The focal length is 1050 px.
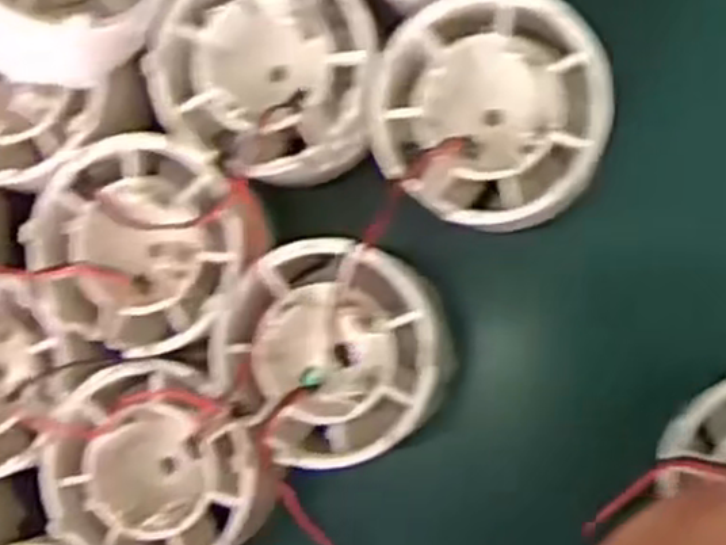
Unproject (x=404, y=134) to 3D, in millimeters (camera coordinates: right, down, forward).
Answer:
(10, -31, 247)

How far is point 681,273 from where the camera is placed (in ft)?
1.025

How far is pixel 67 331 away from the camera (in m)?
0.256

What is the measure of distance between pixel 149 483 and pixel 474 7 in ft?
0.457

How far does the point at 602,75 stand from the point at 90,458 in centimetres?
15.0

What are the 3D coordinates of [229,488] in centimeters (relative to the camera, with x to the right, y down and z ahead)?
(-3.1, 5.1, 24.8)

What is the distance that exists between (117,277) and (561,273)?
0.131 meters

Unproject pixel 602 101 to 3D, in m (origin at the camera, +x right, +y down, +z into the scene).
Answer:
(0.053, -0.038, 0.234)

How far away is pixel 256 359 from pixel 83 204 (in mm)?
58

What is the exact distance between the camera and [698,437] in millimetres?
226

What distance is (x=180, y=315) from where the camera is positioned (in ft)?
0.833

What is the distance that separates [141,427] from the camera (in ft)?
0.866

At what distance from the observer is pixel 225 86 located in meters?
0.259

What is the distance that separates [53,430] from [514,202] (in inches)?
4.84

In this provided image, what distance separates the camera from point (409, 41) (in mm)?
243

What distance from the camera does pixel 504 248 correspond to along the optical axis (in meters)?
0.311

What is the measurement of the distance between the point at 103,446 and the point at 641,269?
0.164m

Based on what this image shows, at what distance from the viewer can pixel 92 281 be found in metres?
0.258
